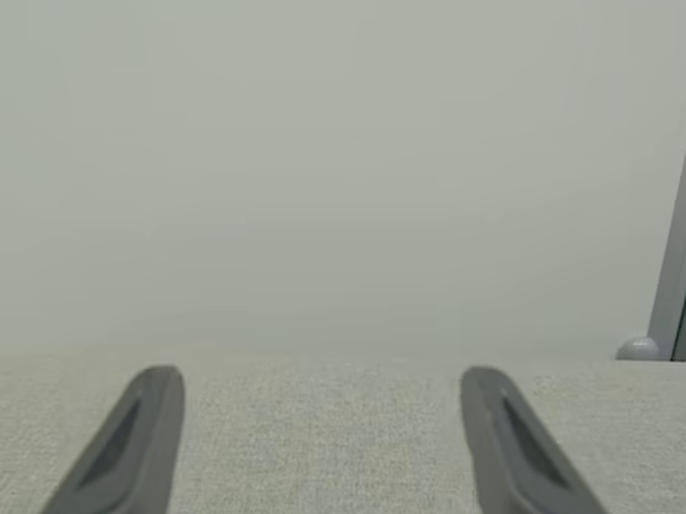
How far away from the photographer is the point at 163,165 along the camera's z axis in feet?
2.20

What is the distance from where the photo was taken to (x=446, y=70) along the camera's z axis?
626 millimetres

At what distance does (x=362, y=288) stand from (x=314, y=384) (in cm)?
31.6

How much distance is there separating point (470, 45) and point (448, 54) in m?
0.02

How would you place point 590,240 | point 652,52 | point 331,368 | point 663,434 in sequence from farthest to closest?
point 590,240, point 652,52, point 331,368, point 663,434

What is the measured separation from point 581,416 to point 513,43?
36.9cm

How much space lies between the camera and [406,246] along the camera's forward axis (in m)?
0.68

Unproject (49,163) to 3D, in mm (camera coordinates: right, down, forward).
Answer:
(-267, -84, 676)

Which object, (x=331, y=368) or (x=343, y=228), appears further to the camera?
(x=343, y=228)

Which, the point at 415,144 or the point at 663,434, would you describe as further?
the point at 415,144

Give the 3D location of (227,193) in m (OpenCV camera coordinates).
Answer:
(-0.104, -0.056, 0.675)

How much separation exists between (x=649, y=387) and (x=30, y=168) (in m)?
0.56

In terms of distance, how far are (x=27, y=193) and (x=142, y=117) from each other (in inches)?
5.44

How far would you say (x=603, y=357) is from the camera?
0.71 meters

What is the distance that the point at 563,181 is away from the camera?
0.65 m

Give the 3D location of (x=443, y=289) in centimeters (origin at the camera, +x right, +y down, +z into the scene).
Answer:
(9.9, 3.3, 69.2)

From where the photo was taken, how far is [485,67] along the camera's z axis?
2.043ft

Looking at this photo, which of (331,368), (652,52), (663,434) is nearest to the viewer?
(663,434)

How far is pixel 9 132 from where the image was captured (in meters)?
0.67

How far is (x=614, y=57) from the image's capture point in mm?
614

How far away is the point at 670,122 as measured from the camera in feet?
2.06

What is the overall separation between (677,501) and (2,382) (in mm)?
358

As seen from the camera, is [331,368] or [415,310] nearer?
[331,368]
